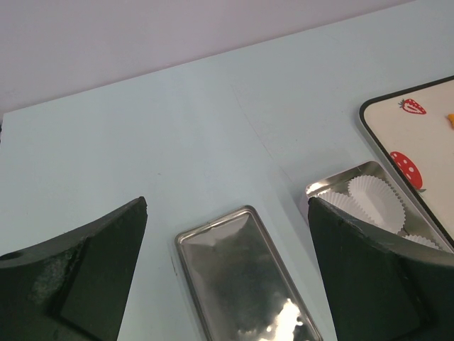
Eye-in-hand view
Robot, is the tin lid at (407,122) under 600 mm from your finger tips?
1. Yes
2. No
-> 1.
